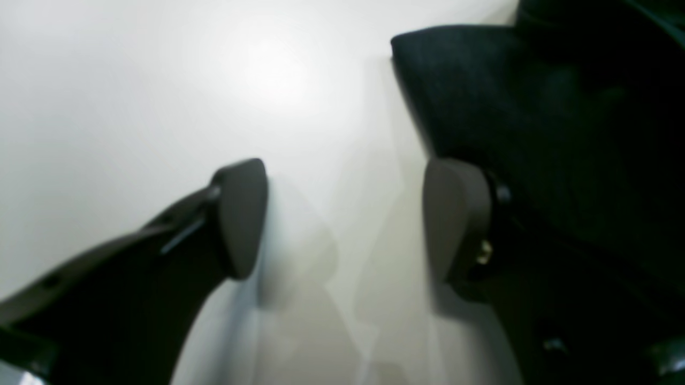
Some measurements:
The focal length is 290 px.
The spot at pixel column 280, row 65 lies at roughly 11.7 cm from the camera.
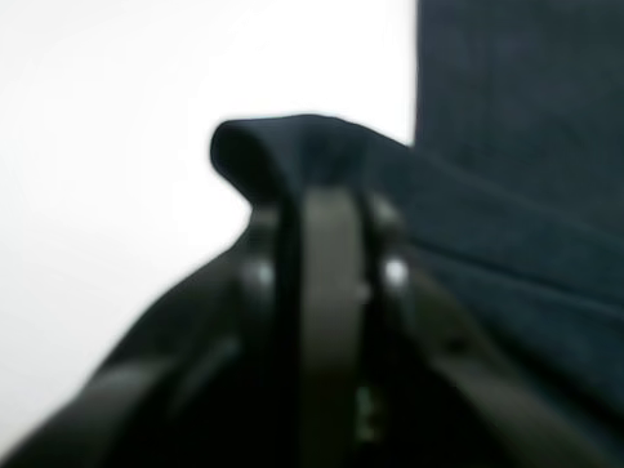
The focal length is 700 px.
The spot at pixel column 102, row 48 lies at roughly 22.6 cm from the camera.
